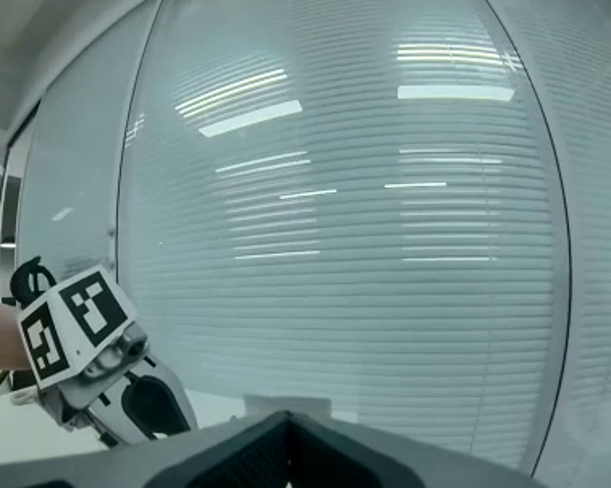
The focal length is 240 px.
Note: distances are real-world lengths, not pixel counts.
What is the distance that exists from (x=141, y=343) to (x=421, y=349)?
44.3 cm

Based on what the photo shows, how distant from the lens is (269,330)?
0.486 m

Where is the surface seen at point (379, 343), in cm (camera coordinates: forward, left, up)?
(42.5, -14.1, -18.5)

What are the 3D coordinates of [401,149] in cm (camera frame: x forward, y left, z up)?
(46.0, -18.4, 18.8)

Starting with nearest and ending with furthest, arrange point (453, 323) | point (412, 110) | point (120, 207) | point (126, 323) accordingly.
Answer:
1. point (126, 323)
2. point (453, 323)
3. point (412, 110)
4. point (120, 207)

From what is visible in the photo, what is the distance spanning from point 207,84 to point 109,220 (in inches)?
18.99

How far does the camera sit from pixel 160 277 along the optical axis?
57.7cm

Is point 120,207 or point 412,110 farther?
point 120,207

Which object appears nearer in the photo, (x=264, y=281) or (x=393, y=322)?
(x=393, y=322)

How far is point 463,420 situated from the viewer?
0.352m

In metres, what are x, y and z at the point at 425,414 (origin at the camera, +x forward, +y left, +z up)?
(0.377, -0.243, -0.326)

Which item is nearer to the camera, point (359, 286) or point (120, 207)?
point (359, 286)

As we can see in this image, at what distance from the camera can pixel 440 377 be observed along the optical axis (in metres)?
0.384

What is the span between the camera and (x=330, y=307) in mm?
459

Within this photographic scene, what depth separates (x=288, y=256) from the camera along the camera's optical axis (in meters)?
0.494

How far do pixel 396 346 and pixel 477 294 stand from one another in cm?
18.1

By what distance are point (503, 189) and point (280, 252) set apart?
0.455 metres

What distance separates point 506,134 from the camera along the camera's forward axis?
404 mm

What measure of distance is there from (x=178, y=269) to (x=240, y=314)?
0.203 metres

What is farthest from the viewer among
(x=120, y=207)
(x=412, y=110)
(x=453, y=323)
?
(x=120, y=207)

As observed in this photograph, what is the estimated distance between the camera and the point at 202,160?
58.2 centimetres

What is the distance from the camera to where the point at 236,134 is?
0.564 metres

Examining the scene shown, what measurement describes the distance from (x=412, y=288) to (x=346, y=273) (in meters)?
0.127
